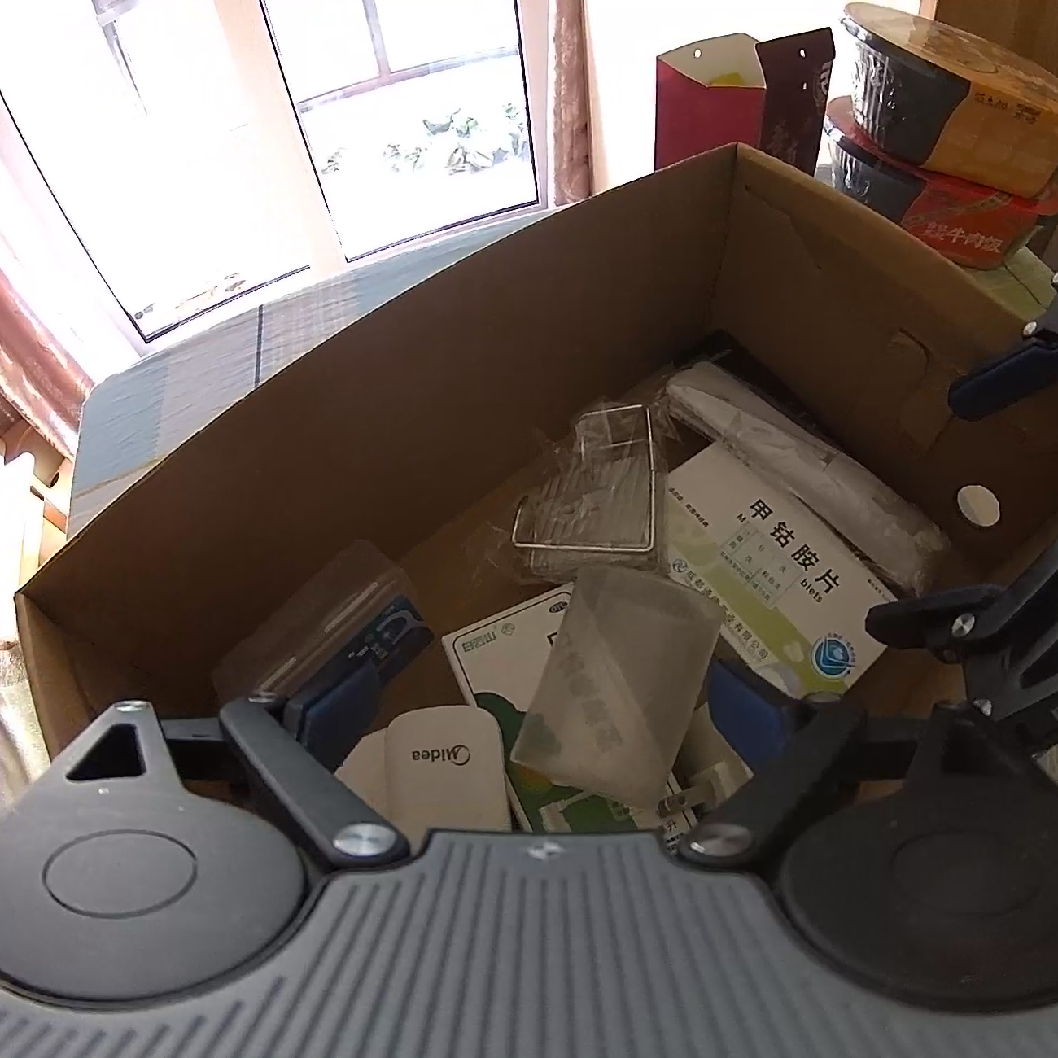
1. Give me the width of the translucent plastic cup, please. (in centimetres) Just the number.
5.2
2. Measure the straight-line distance from the white medicine box @ (776, 561) to the open cardboard box @ (393, 325). (in centimetres) Just the number.
17.4
3. How much length does the translucent plastic cup have in centimetres? Just the number.
7.6
4. Checking: how far is the white medicine box @ (776, 561) from my camera right now in centimetres? Just the number.
23.8
5. What is the distance between the camera and the translucent plastic cup in centimetres? Just the number.
19.1
